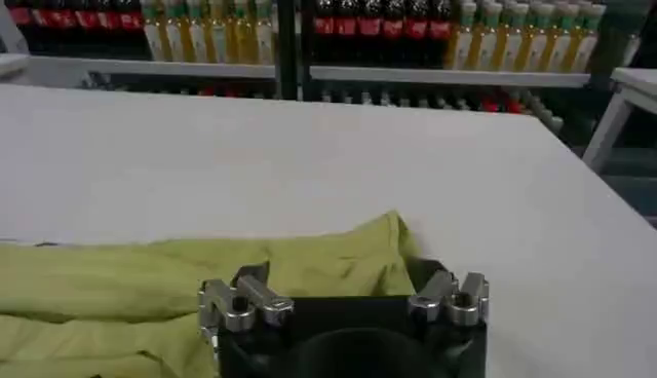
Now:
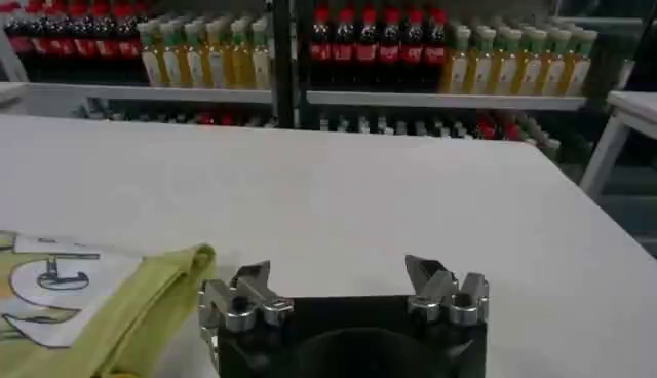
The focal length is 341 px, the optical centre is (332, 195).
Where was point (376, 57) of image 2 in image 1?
[380, 31]
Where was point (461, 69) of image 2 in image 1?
[466, 44]
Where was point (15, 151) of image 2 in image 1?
[26, 121]
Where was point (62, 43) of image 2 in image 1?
[62, 15]
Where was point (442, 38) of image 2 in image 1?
[448, 12]
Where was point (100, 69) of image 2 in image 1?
[101, 42]
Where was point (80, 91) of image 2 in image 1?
[82, 65]
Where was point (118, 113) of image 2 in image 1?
[120, 87]
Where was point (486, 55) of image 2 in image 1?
[491, 31]
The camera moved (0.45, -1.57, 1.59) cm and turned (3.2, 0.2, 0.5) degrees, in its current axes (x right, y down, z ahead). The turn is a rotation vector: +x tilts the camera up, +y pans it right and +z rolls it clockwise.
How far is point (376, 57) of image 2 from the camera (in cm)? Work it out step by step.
Match in image 1: (380, 31)
Lens distortion: small
Without the rotation = (380, 31) rotated by (-3.2, -0.2, -0.5) degrees = (376, 54)
Parallax in y = 54 − 57 = -3 px, too small to triangulate
Depth ≈ 106.6 cm
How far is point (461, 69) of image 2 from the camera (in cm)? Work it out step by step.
Match in image 1: (466, 44)
Lens distortion: small
Without the rotation = (466, 44) rotated by (-3.2, -0.2, -0.5) degrees = (460, 65)
Parallax in y = 65 − 69 = -4 px, too small to triangulate
Depth ≈ 105.8 cm
